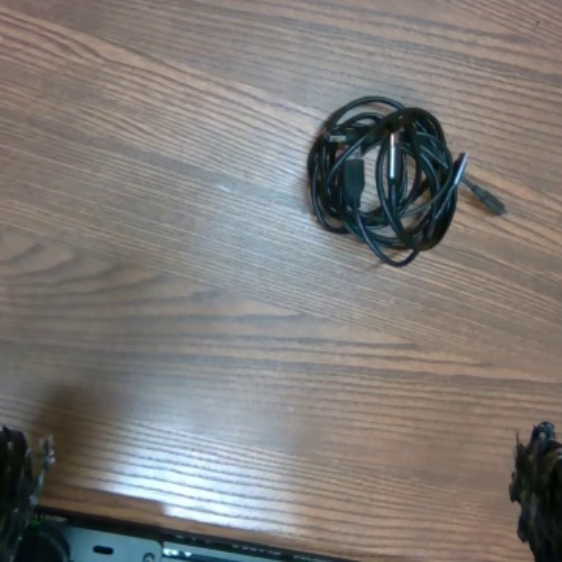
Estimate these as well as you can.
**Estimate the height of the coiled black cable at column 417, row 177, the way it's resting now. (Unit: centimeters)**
5.2 cm.

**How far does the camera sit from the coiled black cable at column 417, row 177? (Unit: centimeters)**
42.4 cm.

